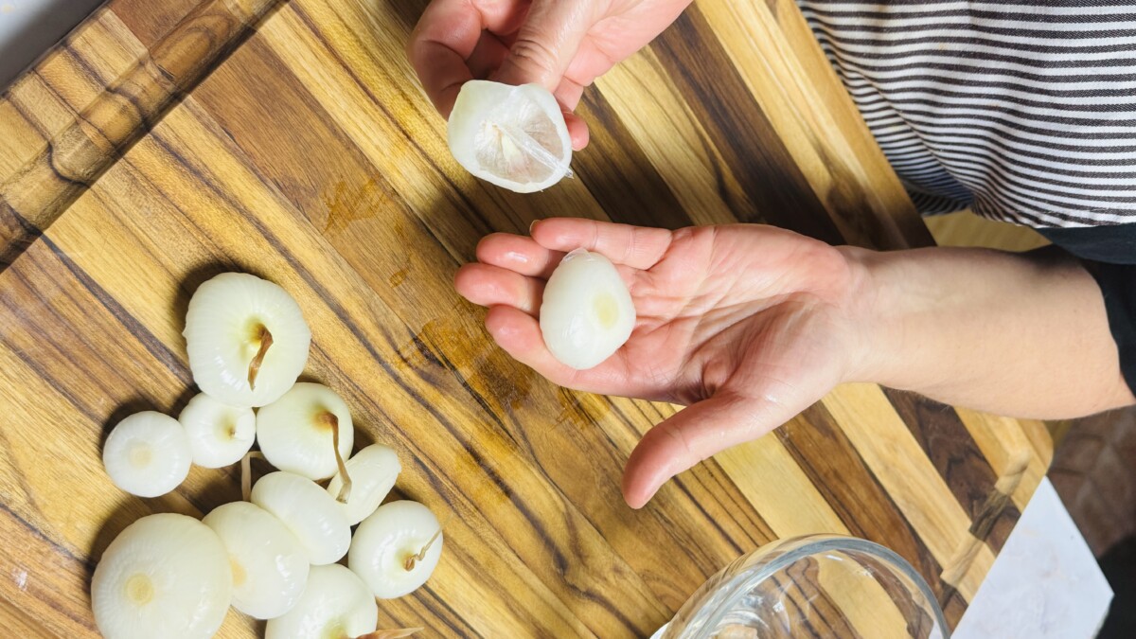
So how long's the onion stem located at (339, 457) (meters)?
0.04 m.
Distance of the onion stem located at (339, 457) from the lens (meters)?
0.51 m.
the peeled cipollini onion located at (245, 339) how wide
In meters, please.
0.06 m.
What's the depth of the peeled cipollini onion located at (245, 339) in this frame (meters)?
0.50 m.
